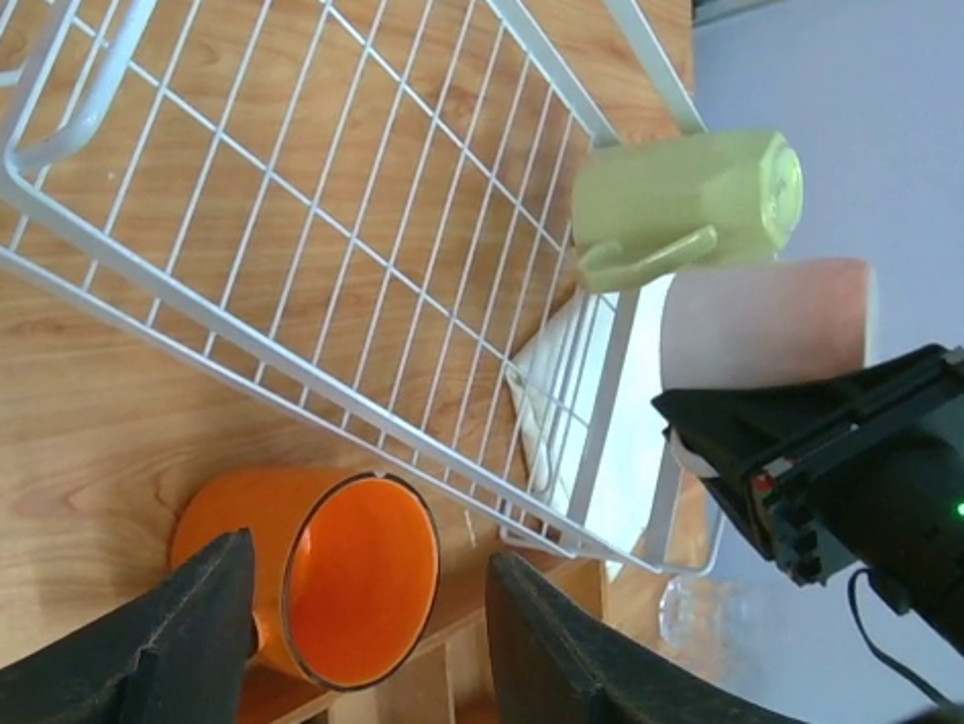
To center on the dish rack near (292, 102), the arm must translate left.
Measured at the fingertips, my distance to the orange mug near (347, 547) is 230 millimeters.
To center on the pale yellow-green mug near (695, 200), the arm must translate right.
